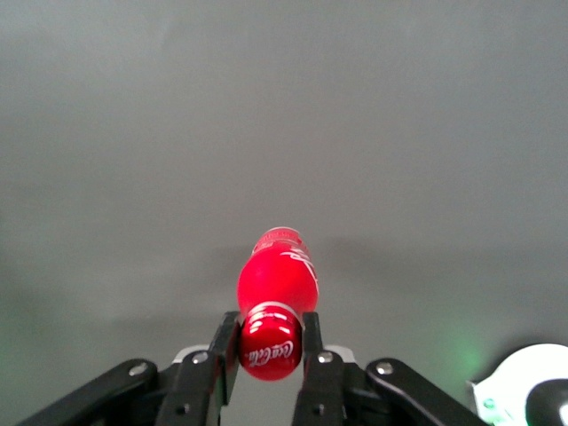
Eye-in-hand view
Judging by eye, the spot at (453, 340) is 482 mm from the camera.
Judging by eye, the red cap at (269, 351) is 136 mm from the camera.
Judging by eye, the spot at (413, 312) is 471 mm from the camera.
Judging by eye, the spot at (499, 138) is 416 mm from the camera.
Judging by eye, the spot at (340, 396) is 85 mm from the camera.
Judging by eye, the spot at (141, 335) is 473 mm from the camera.
Relative to the camera, the spot at (378, 153) sits at a depth of 419 mm.
